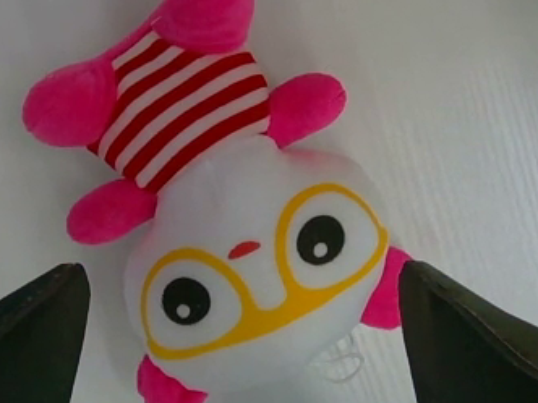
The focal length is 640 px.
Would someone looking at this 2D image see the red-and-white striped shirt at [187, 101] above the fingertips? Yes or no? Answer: yes
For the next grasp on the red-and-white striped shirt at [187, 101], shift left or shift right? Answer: left
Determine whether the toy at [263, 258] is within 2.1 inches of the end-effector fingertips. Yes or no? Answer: no
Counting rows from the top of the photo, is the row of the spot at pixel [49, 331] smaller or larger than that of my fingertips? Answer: larger
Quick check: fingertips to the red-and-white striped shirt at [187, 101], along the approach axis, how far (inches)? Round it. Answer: 5
